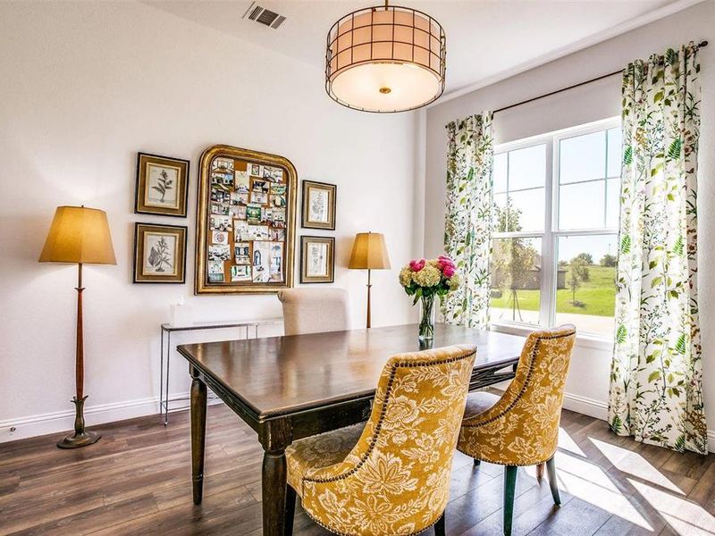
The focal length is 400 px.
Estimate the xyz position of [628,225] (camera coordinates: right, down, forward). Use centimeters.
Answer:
(199, -31, 290)

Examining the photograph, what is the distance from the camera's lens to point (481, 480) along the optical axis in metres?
2.20

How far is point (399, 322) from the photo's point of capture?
4.62 metres

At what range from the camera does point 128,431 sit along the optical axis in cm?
274

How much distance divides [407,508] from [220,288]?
2.51 meters

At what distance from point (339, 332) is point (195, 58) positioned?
8.17 ft

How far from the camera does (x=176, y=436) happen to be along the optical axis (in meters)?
2.69

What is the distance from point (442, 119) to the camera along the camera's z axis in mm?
4494

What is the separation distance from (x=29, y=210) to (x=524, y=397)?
3.14 metres

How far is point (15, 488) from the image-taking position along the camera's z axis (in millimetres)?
2038

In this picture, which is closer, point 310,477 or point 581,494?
point 310,477

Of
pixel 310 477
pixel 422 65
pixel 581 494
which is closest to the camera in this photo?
pixel 310 477

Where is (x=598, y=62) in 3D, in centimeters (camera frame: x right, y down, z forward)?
(196, -167, 322)

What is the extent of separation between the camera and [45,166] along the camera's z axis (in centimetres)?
266

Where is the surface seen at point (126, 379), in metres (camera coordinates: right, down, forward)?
(-1.71, 0.83, 2.96)

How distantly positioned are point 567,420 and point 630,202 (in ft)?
5.68

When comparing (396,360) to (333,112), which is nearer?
(396,360)

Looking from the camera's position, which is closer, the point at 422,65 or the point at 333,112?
the point at 422,65

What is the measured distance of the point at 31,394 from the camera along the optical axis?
8.64 feet

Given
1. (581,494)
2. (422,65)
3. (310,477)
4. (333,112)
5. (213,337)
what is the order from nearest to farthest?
(310,477)
(422,65)
(581,494)
(213,337)
(333,112)

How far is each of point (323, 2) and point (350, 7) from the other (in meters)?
0.20

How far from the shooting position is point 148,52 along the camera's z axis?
9.85 ft

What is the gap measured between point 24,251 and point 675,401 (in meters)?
4.40
